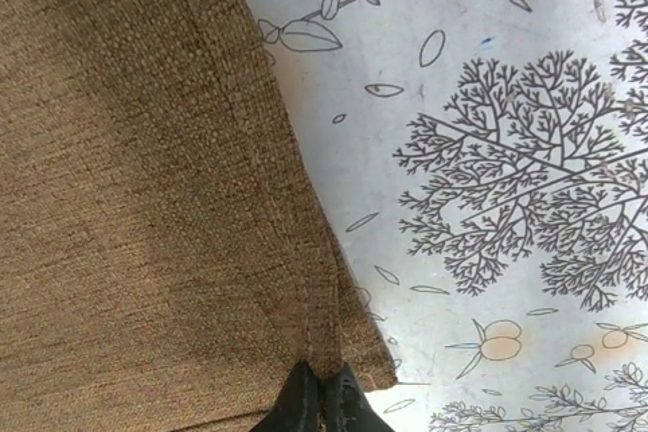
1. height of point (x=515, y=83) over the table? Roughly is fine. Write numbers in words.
Zero centimetres
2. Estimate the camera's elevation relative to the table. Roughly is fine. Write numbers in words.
Twelve centimetres
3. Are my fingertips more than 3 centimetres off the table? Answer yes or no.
No
